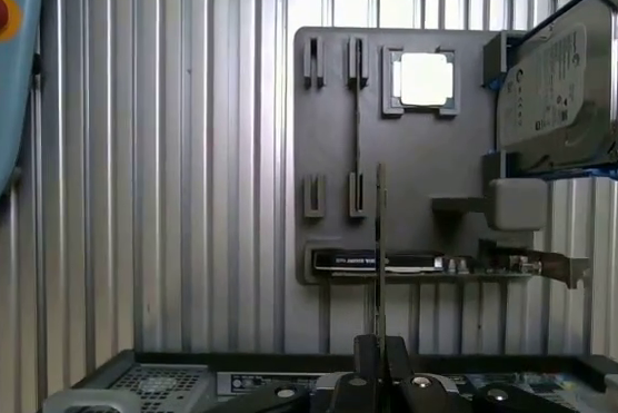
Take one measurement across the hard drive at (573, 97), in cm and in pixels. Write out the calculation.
Actual span ~ 10.2 cm
Opposite edges: (573, 2), (573, 169)
Span in pixels = 169 - 2 = 167 px
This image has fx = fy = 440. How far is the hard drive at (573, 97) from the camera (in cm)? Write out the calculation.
Depth = focal length * actual span / span in pixels = 440 * 10.2 / 167 = 26.9 cm
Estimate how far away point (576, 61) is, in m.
0.26
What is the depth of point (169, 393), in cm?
31.5
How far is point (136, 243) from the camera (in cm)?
36.7
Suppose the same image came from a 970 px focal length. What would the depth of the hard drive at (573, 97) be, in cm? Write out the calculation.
Depth = focal length * actual span / span in pixels = 970 * 10.2 / 167 = 59.2 cm
